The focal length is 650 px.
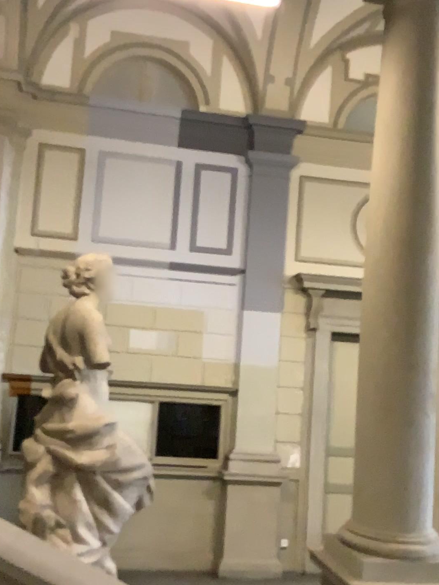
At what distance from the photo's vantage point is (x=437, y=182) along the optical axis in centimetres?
460

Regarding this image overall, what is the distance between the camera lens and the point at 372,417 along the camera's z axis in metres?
4.42

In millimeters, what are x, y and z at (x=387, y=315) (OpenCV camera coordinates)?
(1160, 159, 4488)

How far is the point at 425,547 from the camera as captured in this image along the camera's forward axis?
13.9ft

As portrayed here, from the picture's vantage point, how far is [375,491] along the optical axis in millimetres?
4348

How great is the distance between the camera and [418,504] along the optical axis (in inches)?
170

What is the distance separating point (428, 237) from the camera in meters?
4.46

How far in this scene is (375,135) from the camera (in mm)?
4795

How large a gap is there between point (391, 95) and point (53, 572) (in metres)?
4.17

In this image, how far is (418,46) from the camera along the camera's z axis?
4.66 m

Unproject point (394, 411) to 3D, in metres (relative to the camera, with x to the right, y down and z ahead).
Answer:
(1.18, 0.81, 4.39)

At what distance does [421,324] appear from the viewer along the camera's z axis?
14.4 feet

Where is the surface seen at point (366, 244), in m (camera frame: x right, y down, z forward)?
(1.06, -0.35, 4.73)
